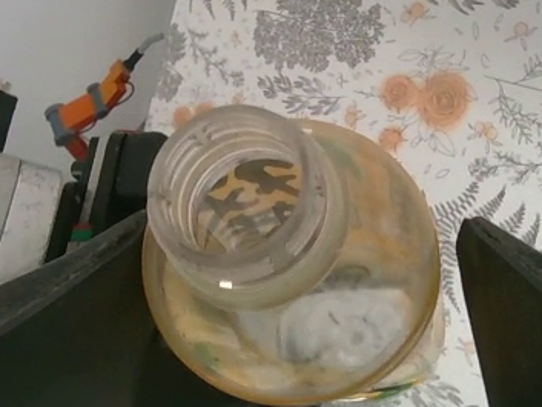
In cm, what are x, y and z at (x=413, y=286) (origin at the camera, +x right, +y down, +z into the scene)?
(2.9, 1.6, 12.0)

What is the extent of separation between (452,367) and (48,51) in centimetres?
53.7

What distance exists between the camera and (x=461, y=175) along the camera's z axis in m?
0.450

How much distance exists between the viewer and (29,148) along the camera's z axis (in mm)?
719

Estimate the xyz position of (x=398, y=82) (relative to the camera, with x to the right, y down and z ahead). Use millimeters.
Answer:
(105, -100, 485)

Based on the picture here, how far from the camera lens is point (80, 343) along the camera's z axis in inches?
4.08

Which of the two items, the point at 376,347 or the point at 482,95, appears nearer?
the point at 376,347

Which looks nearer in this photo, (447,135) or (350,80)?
(447,135)

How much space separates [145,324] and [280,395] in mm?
36

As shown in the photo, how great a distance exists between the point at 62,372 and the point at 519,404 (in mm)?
76

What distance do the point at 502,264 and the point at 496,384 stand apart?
2.5cm

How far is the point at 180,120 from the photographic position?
27.05 inches

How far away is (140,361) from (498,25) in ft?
1.262

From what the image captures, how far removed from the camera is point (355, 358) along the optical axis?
118 millimetres

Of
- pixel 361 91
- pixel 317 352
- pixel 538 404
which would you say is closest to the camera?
pixel 538 404

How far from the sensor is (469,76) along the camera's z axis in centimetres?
44.2

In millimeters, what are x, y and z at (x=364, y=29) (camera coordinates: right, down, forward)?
(81, -150, 507)

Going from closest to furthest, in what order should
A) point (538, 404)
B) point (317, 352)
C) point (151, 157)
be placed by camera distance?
point (538, 404)
point (317, 352)
point (151, 157)

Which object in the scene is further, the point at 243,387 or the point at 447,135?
the point at 447,135

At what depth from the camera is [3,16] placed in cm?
63.6

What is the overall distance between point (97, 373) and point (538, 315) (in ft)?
0.248

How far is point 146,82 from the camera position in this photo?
78.9 cm

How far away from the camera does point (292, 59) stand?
0.566 metres
